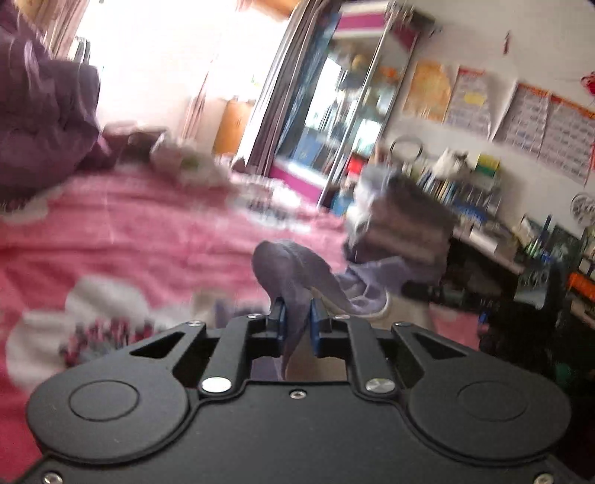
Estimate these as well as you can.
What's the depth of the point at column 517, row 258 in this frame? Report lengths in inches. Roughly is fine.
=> 38
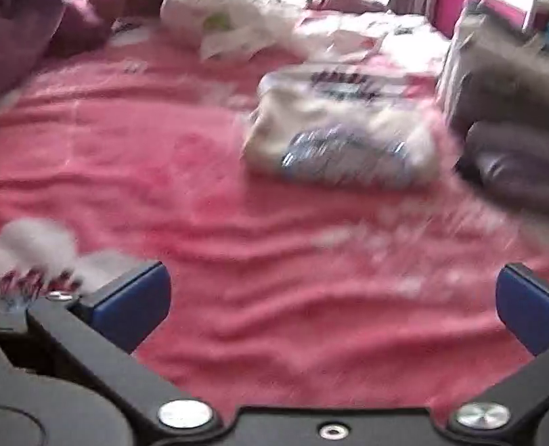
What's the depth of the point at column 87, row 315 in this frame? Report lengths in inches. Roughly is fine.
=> 4
